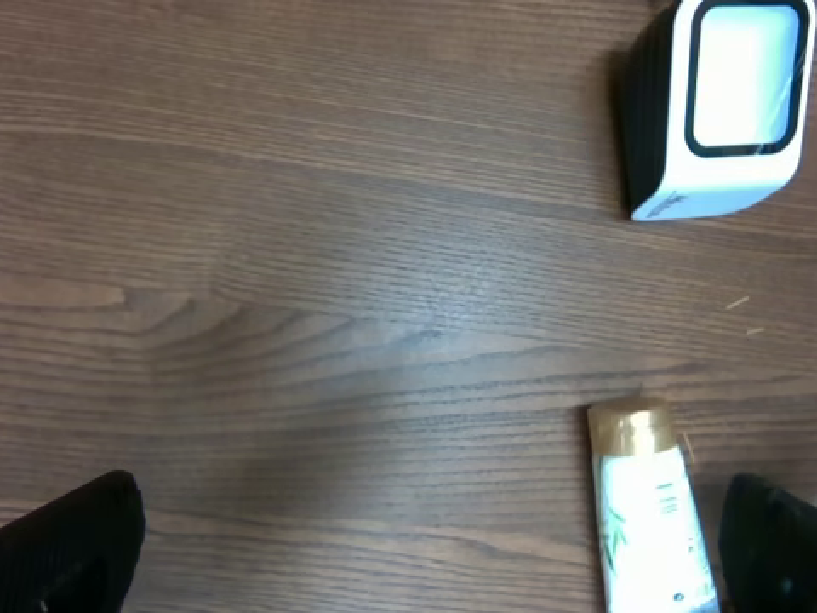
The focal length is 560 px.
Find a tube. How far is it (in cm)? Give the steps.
Position in the image: (652, 511)
Endpoints: (595, 514), (695, 502)
Size in the image = √((695 − 595)² + (514 − 502)²) = 101 px
Real size ≈ 5.8 cm
Depth = focal length × real size / size in the image = 560 × 5.8 / 101 = 32.2 cm
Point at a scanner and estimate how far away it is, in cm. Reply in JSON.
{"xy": [720, 106], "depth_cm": 30.8}
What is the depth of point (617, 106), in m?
0.38
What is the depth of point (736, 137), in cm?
31.3
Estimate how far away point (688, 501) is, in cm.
32.4
